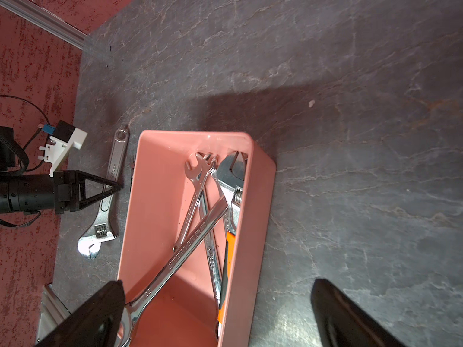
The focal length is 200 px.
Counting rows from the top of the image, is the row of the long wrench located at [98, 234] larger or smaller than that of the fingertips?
The row number is smaller for the long wrench located at [98, 234].
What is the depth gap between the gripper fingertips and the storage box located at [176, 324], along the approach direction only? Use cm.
Something like 9.5 cm.
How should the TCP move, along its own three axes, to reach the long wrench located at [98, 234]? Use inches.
The gripper should go 9.8 in to the left, 8.1 in down and 10.7 in forward.
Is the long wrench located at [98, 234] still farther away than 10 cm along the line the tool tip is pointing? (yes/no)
yes
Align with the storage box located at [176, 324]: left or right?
Left!
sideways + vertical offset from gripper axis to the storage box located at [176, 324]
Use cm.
To center the storage box located at [176, 324] on the tool axis, the gripper moves 5.0 cm to the left and 19.2 cm down.
